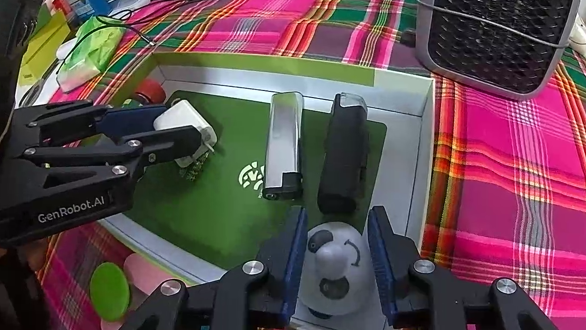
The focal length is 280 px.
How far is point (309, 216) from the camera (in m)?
0.15
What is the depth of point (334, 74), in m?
0.17
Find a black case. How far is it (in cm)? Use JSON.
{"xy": [343, 153], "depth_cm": 13.7}
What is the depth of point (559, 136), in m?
0.17
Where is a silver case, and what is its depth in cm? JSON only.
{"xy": [285, 140], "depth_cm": 16.3}
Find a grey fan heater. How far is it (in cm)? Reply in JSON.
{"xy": [497, 6], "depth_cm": 13.7}
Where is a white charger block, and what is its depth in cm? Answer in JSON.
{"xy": [180, 118], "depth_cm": 16.6}
